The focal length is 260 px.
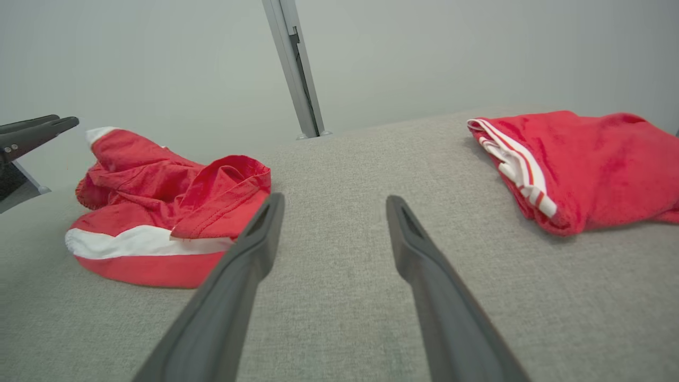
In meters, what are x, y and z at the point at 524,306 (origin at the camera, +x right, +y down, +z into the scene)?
(0.114, 0.073, 0.155)

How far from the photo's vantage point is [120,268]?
224 mm

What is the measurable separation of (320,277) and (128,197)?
253 mm

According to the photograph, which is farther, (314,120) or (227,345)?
(314,120)

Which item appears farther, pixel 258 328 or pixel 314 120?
pixel 314 120

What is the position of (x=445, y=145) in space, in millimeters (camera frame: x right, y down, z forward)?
(130, -50, 312)

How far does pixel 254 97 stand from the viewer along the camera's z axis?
0.660 meters

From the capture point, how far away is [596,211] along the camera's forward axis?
0.178 metres

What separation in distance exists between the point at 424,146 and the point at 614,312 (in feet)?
0.740

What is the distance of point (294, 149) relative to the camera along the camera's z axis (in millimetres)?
398

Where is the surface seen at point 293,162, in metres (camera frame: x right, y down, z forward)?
(-0.059, -0.034, 0.350)

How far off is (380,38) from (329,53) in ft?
0.390

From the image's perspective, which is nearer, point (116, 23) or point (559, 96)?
point (116, 23)

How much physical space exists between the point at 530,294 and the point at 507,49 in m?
0.609

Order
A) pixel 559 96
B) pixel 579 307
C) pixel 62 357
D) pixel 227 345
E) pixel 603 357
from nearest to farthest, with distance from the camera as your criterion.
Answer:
pixel 227 345 < pixel 603 357 < pixel 579 307 < pixel 62 357 < pixel 559 96

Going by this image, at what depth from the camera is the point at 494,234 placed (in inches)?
7.77

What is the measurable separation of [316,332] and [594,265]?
0.189 meters

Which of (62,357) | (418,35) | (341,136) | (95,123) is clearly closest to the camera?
(62,357)

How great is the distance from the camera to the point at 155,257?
221 mm

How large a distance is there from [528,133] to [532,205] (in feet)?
0.347

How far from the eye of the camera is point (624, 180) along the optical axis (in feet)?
0.620

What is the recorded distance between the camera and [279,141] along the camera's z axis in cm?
73.1

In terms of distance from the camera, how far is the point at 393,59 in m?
0.593
